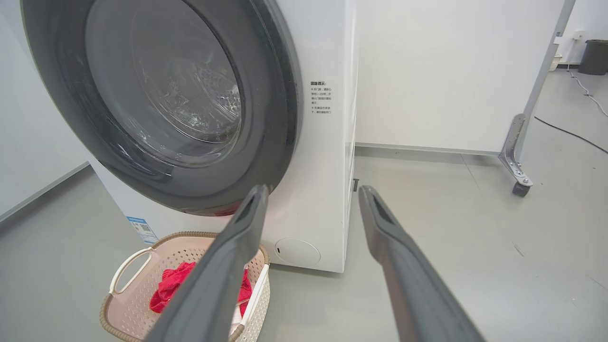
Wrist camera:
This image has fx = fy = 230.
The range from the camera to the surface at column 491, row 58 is 69 cm.
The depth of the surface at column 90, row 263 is 67 cm.
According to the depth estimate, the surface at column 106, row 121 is 43 cm from the camera.
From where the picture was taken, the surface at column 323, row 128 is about 35 cm away.
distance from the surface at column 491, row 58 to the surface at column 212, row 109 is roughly 83 cm
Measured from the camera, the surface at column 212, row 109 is 41 cm away.
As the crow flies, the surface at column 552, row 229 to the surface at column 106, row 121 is 113 cm.
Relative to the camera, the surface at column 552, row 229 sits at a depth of 63 cm.
